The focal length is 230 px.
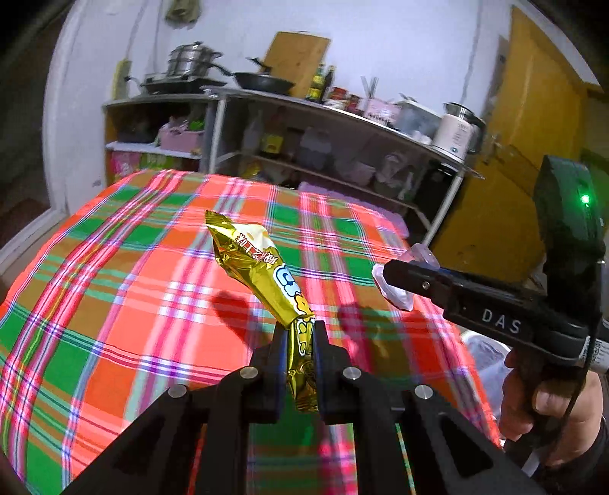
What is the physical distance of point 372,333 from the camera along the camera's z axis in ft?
0.754

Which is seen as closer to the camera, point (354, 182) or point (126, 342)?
point (126, 342)

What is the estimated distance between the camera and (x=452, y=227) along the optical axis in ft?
3.223

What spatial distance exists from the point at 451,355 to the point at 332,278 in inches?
7.11

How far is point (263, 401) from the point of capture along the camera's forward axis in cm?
6.8

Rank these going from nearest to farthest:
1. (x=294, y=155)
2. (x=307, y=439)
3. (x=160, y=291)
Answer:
1. (x=307, y=439)
2. (x=160, y=291)
3. (x=294, y=155)

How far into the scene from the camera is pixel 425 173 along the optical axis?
3.659 feet

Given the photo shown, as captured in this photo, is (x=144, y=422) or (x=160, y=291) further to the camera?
(x=160, y=291)

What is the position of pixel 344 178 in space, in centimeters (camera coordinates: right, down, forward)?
(21.5, -44.5, 112.0)

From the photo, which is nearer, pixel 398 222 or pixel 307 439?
pixel 307 439

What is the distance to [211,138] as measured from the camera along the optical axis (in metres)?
0.808

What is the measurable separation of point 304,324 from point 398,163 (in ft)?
3.544

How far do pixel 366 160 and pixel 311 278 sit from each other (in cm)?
111.7

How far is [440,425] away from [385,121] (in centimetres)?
107.0

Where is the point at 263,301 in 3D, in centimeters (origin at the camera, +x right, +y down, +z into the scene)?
(-1.9, 1.8, 11.5)

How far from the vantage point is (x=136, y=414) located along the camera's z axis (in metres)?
0.107

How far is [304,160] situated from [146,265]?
105.5 cm

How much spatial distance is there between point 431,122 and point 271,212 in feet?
3.202

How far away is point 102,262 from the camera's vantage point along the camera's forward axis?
0.195 meters

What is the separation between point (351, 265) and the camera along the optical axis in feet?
1.036

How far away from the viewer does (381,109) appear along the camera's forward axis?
804 millimetres

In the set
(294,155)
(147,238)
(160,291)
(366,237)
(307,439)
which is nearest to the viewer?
(307,439)

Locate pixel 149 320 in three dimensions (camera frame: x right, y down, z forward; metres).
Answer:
(-0.133, 0.048, 0.170)
